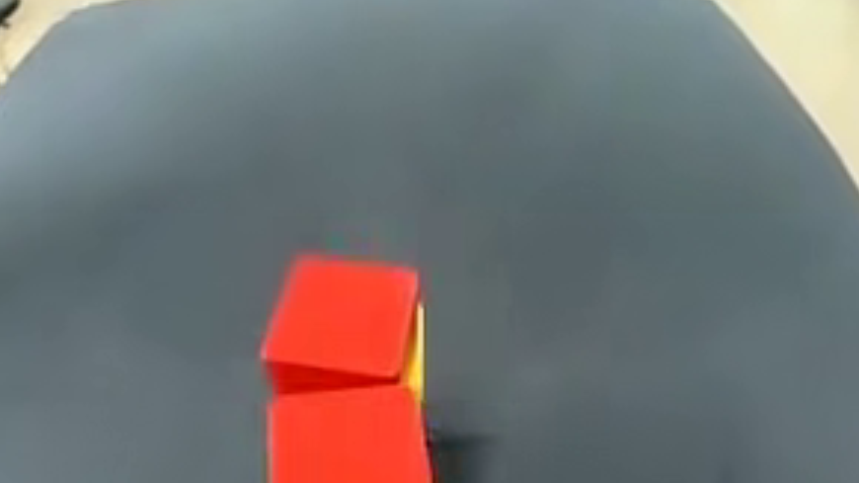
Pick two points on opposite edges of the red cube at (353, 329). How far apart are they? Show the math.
Actual span ≈ 3.1 cm
Edges: (271, 321), (412, 336)
Span in the image = √((412 - 271)² + (336 - 321)²) = 142 px
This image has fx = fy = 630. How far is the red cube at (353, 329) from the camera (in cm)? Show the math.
Depth = focal length · actual span / span in the image = 630 · 3.1 / 142 = 13.8 cm
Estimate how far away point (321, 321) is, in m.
0.136
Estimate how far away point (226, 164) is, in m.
0.359
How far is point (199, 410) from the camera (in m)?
0.260
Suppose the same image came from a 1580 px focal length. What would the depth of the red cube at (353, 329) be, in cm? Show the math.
Depth = focal length · actual span / span in the image = 1580 · 3.1 / 142 = 34.5 cm
